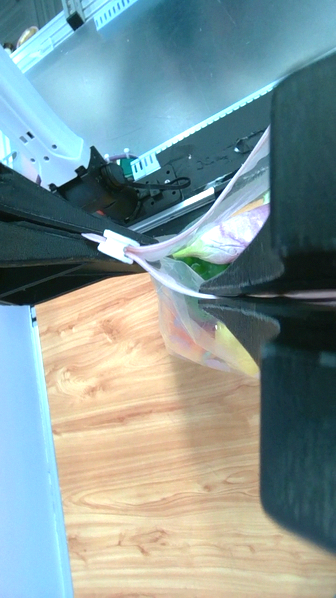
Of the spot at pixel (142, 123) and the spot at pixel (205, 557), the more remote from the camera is the spot at pixel (142, 123).
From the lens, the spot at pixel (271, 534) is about 0.375 m away.
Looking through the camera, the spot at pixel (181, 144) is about 0.507 m away.
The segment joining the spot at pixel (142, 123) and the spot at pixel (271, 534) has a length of 0.661 m.
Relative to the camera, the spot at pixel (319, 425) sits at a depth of 0.029 m.
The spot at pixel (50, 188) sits 0.396 m from the camera.
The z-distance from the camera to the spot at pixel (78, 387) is 0.524 m.
